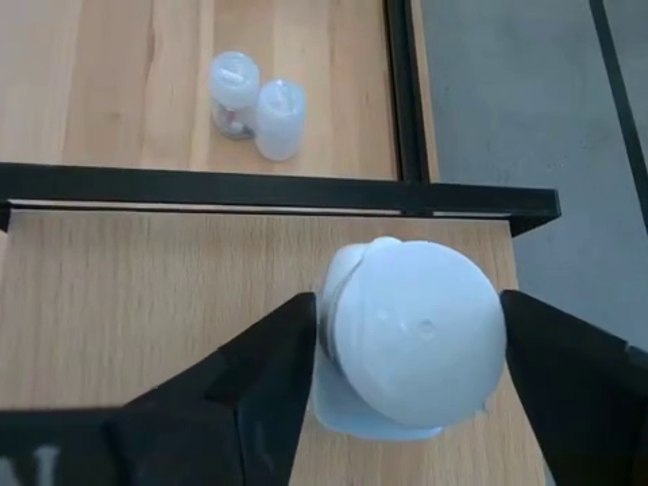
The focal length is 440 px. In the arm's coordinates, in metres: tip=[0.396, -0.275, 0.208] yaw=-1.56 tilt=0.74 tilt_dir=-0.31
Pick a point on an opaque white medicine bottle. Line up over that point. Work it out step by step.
Opaque white medicine bottle: at (411, 336)
Where the gripper would land: (414, 313)
Error right in the image: about -0.008 m
Error up in the image: about -0.008 m
Image right, in the arm's axes = (cos(yaw), sin(yaw)) = (cos(-1.56), sin(-1.56)) = (0.011, -1.000)
Image up, in the arm's axes = (-sin(yaw), cos(yaw)) = (1.000, 0.011)
Move = error right * image right + error up * image up = -0.008 * (0.011, -1.000) + (-0.008) * (1.000, 0.011) = (-0.008, 0.008) m
Target = tip + move = (0.396, -0.275) + (-0.008, 0.008) = (0.388, -0.267) m
Length of the move = sqrt((-0.008)^2 + 0.008^2) = 0.011 m
Lined up before the move (within 0.02 m)? 0.011 < 0.02, so yes
